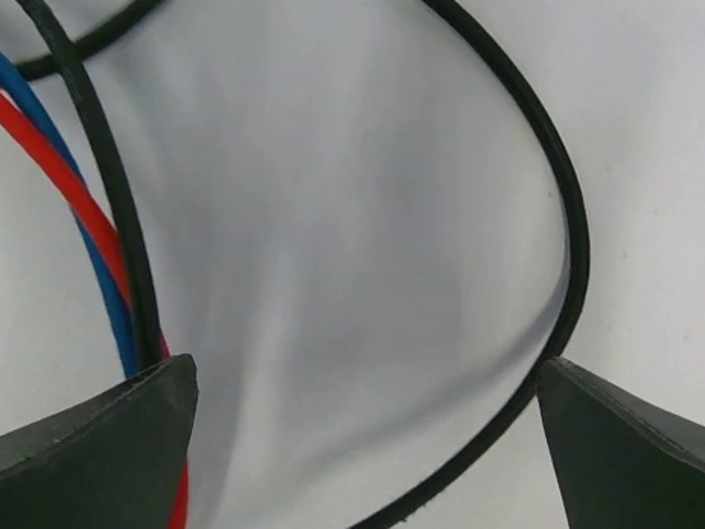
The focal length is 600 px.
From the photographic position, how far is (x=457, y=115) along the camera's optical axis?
0.653ft

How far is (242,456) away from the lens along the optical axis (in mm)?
197

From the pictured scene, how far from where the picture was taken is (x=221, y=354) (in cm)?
19.5

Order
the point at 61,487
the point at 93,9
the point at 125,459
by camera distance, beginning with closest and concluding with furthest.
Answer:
the point at 61,487, the point at 125,459, the point at 93,9

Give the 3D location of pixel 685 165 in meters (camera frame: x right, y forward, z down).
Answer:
(0.116, 0.205, -0.034)

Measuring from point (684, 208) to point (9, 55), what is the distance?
0.741 feet

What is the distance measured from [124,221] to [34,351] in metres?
0.07

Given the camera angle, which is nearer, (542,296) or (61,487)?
(61,487)

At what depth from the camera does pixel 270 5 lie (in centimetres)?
19.3

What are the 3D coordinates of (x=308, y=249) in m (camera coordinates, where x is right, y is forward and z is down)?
(-0.014, 0.197, -0.005)

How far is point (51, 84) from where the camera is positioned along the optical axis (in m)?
0.19

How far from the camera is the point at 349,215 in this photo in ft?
0.65

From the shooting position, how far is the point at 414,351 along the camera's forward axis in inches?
7.87

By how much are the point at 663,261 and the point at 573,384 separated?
107 millimetres

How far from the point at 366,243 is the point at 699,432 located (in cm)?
12.3

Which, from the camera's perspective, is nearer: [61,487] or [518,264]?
[61,487]

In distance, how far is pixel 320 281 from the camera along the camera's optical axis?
19.7 cm

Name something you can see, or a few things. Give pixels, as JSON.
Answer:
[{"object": "black cable", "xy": [571, 238]}]
